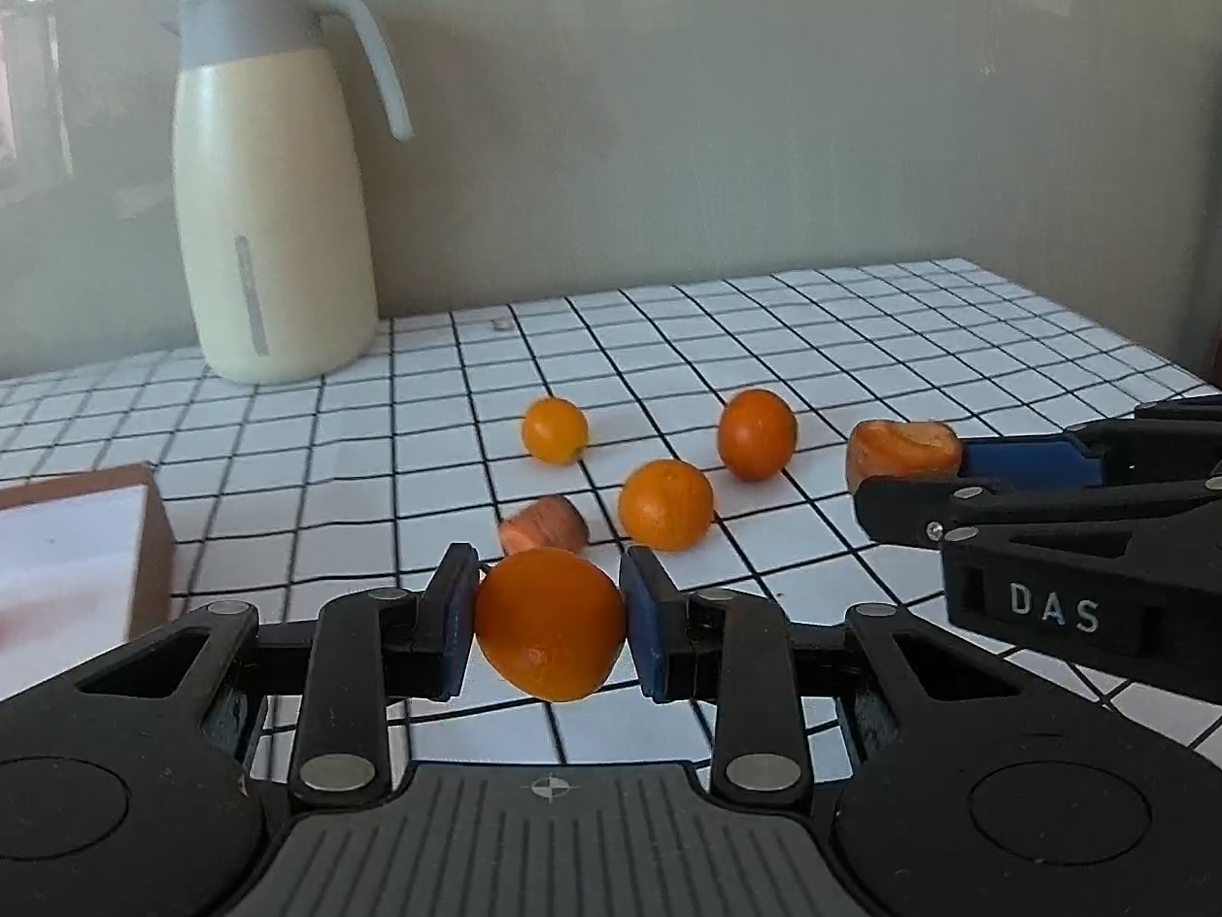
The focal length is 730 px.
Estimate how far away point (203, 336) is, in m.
0.46
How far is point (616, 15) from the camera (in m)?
0.53
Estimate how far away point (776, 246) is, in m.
0.63
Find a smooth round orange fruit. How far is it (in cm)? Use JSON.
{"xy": [759, 429], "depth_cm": 32.6}
